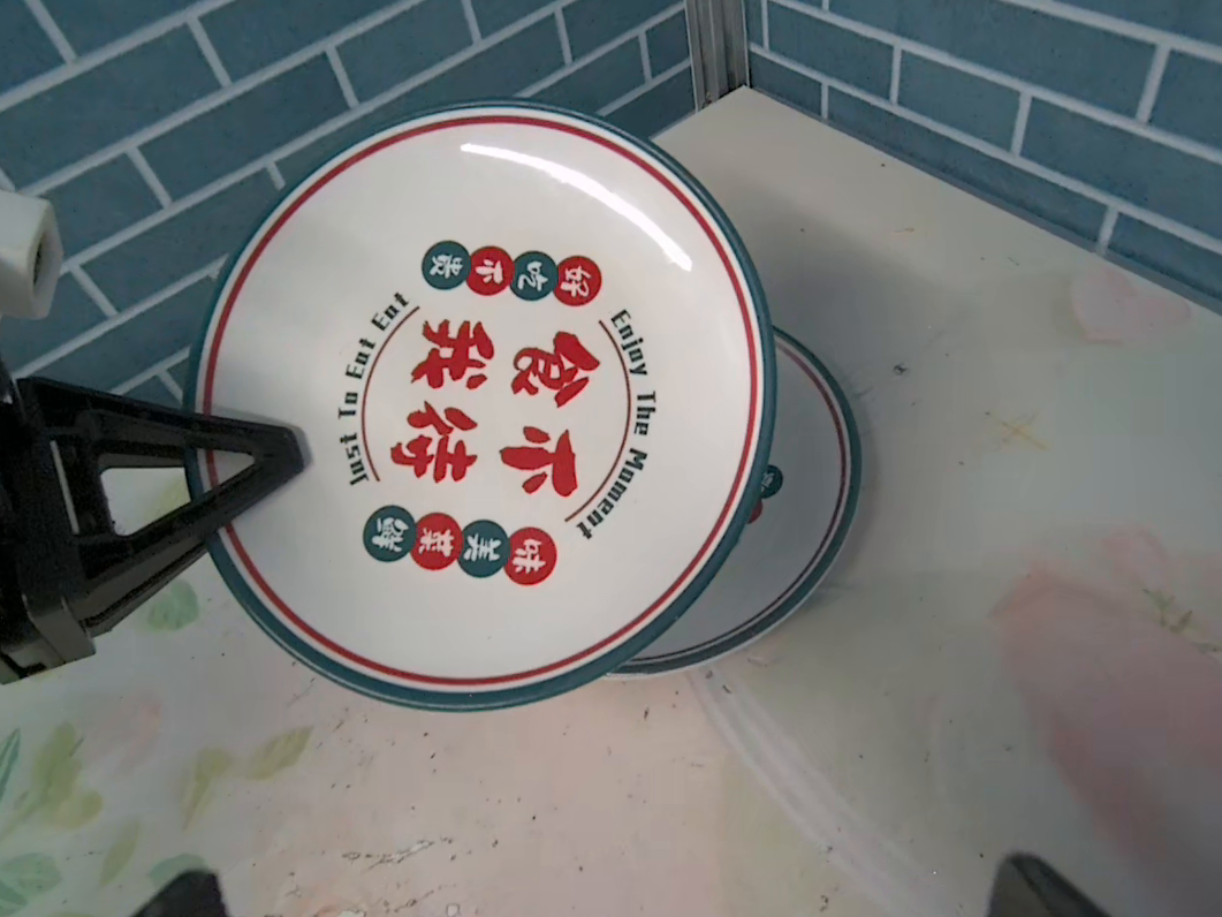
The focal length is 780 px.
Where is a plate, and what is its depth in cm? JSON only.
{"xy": [488, 308], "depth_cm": 27.2}
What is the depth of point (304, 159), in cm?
49.7
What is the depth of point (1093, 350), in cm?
37.4
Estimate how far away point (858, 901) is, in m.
0.260
